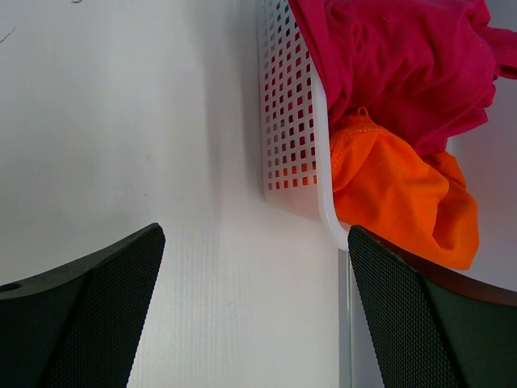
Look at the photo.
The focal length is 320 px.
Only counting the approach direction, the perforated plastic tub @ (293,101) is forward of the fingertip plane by 13.5 cm.
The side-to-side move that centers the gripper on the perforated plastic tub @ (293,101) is 2.9 cm to the right.
